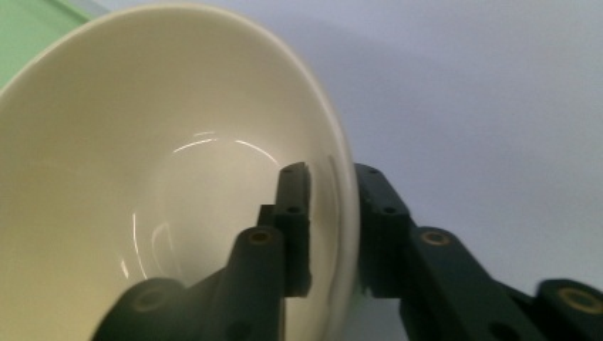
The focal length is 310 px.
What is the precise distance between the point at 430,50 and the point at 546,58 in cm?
4.3

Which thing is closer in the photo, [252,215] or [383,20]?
[252,215]

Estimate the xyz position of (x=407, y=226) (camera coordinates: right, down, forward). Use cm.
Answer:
(2.3, 1.2, 6.8)

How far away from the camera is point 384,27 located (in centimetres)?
14.0

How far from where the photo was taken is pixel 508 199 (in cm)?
11.2

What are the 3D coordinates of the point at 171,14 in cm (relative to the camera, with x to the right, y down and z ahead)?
(-3.2, -3.8, 7.6)

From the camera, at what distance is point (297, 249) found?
0.067 metres

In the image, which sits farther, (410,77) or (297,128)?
(410,77)

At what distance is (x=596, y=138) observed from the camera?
0.110 m

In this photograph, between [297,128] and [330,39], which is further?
[330,39]

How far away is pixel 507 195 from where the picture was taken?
113 millimetres

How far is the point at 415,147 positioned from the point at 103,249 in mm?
120

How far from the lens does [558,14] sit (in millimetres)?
123

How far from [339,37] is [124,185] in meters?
0.111

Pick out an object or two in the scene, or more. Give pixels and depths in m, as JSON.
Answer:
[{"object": "bowl", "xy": [141, 176], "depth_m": 0.112}]

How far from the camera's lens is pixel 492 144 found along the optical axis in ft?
0.387

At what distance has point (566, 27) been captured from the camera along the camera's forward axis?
0.398 feet

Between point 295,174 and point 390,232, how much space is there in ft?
0.101
